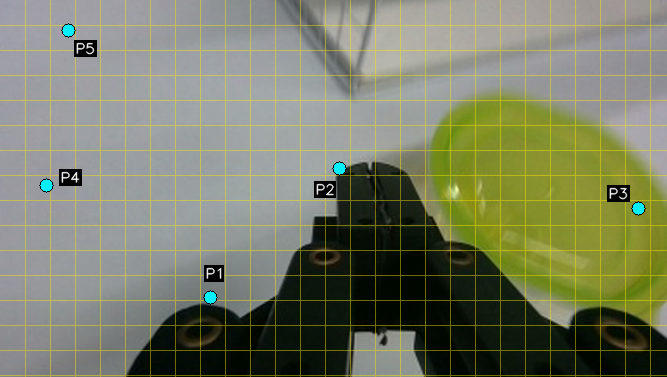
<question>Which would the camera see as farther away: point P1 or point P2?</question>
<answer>Point P2</answer>
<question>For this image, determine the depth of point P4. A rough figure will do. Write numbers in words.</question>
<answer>One hundred eighty-eight millimetres</answer>
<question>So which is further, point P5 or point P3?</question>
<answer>Point P5</answer>
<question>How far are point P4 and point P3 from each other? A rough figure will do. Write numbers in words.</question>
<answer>Two hundred eighty-one millimetres</answer>
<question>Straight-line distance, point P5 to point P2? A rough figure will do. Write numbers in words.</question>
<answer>Two hundred eight millimetres</answer>
